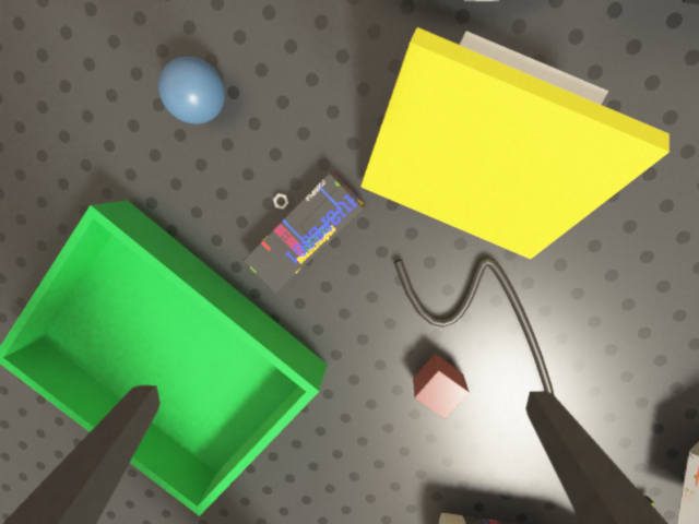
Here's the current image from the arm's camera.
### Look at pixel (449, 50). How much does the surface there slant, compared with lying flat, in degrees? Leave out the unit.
43

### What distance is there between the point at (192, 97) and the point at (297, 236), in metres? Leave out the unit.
0.106

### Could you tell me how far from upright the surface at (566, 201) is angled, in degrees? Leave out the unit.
43

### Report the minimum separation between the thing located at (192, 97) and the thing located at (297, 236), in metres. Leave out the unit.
0.078

